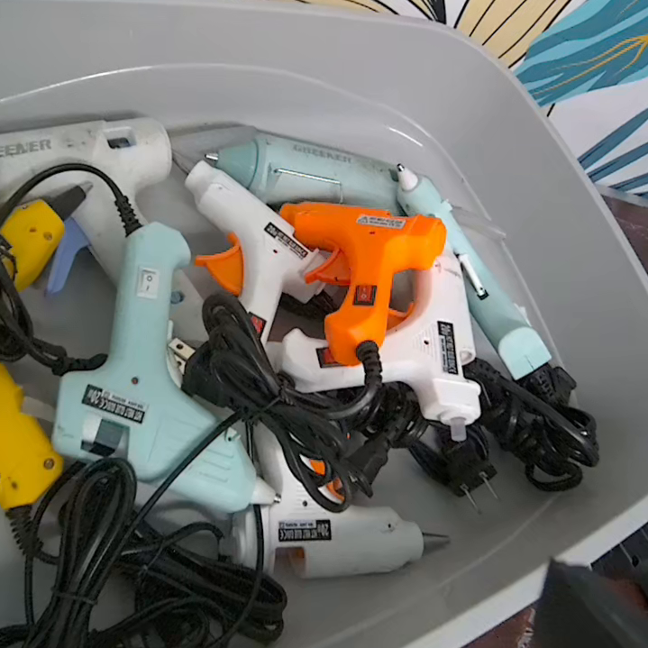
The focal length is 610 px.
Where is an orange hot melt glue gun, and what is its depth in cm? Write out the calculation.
Location: (376, 242)
Endpoints: (329, 281), (445, 241)
Size in pixels = √((445 − 329)² + (281 − 241)²) = 123 px
Actual size ≈ 7.2 cm
Distance = focal length × actual size / size in pixels = 610 × 7.2 / 123 = 35.7 cm
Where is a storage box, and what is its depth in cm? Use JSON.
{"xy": [4, 59], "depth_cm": 32.8}
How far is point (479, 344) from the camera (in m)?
0.40
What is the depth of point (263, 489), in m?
0.28
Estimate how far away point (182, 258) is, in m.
0.31
